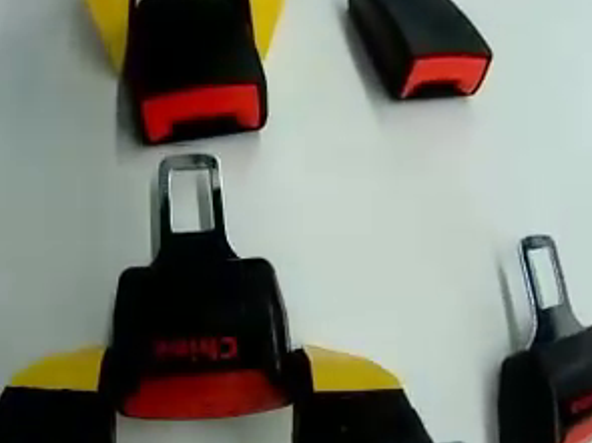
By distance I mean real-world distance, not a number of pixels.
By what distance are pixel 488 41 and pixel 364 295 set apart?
0.18m

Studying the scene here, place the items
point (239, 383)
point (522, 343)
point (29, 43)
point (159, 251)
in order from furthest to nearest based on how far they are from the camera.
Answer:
1. point (29, 43)
2. point (522, 343)
3. point (159, 251)
4. point (239, 383)

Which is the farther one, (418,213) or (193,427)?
(418,213)

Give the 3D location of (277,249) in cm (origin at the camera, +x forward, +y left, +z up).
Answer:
(15.7, 0.6, -1.0)

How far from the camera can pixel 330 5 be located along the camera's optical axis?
221 millimetres

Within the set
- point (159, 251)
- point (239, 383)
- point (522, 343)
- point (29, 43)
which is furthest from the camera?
point (29, 43)

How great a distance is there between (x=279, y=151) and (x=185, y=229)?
0.05 meters

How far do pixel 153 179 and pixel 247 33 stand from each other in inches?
2.85

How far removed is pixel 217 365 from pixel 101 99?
132mm

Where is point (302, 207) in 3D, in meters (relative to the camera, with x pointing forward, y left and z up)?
(0.165, -0.002, 0.005)

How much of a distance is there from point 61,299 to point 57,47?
135 millimetres

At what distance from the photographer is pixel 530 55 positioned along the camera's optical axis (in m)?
0.24

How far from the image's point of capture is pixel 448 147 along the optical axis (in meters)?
0.19

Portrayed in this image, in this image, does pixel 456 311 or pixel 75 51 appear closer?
pixel 456 311

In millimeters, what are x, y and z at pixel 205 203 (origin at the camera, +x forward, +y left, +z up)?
(153, 33, 7)

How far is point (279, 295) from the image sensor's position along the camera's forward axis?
12.9cm

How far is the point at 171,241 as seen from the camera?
0.14m

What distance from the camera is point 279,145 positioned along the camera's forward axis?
0.17 meters

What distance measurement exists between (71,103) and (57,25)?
64 millimetres

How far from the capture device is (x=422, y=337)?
5.96 inches

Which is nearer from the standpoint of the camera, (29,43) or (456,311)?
(456,311)

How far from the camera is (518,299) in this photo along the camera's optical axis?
0.16m

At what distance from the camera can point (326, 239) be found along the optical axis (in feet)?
0.53
